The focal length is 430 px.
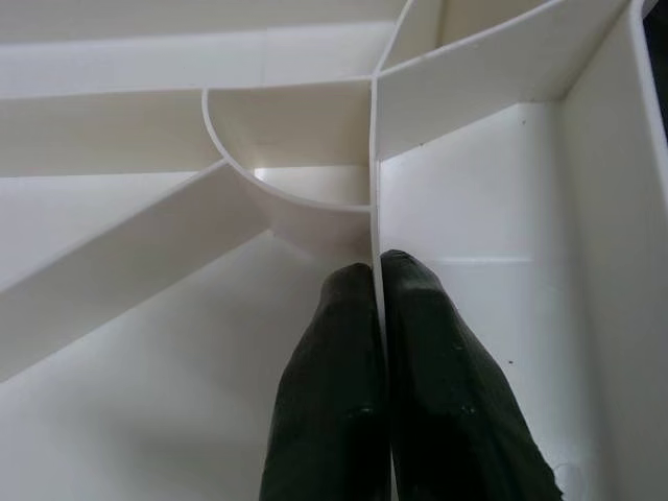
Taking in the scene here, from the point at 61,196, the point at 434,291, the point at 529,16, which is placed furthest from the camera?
the point at 61,196

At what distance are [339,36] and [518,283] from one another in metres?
0.108

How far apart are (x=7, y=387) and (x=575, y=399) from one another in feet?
0.517

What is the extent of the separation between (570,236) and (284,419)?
0.086 metres

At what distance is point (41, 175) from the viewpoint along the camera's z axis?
15.5 centimetres

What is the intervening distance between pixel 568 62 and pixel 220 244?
103 millimetres

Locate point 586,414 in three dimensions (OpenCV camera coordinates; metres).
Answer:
(0.057, 0.038, 0.096)

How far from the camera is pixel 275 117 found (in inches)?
4.29

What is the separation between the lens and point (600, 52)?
0.334 ft

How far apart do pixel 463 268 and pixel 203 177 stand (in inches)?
2.78

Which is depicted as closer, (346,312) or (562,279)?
(346,312)

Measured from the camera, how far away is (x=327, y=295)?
8.4cm

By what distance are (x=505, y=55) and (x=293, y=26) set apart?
89 millimetres

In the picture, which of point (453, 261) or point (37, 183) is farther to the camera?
point (37, 183)

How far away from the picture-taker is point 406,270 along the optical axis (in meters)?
0.073

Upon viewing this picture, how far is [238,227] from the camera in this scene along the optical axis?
117mm

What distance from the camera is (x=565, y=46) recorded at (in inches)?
3.98

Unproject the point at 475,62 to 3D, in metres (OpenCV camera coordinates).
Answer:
(0.034, -0.046, 0.103)

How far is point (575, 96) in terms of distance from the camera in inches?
4.49

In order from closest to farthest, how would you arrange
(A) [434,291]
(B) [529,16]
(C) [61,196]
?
(A) [434,291] → (B) [529,16] → (C) [61,196]

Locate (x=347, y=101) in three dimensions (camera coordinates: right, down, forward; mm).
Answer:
(2, -36, 103)

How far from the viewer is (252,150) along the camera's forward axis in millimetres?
121
